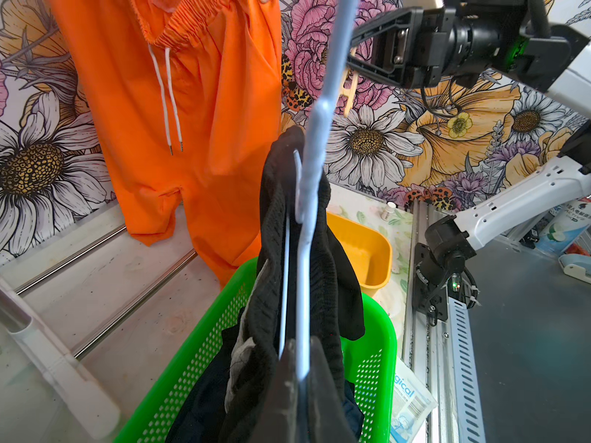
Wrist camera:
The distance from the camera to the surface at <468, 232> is 46 cm.
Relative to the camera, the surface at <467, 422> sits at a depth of 39 cm.
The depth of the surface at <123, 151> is 48 cm.
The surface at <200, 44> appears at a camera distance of 34 cm.
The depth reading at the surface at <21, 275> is 47 cm.
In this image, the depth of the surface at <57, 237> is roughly 54 cm.
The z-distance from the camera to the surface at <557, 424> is 40 cm.
